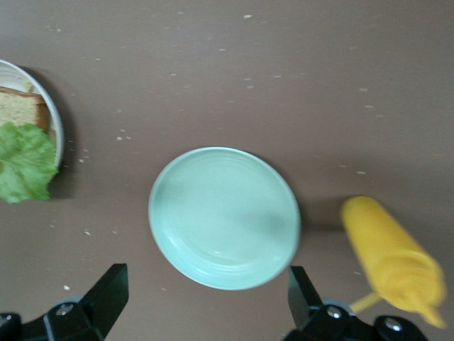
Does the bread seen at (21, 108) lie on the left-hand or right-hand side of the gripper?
Left.
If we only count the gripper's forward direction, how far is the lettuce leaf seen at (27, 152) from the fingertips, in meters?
0.23 meters.
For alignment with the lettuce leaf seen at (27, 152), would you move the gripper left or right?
Left.
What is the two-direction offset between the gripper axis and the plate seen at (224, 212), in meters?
Right: 0.01 meters / down: 0.02 meters.
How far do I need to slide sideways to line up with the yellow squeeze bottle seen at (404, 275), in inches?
Right: 5 inches.
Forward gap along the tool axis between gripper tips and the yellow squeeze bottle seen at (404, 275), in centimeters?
3 centimeters.
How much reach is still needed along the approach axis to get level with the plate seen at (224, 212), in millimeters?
209 millimeters.
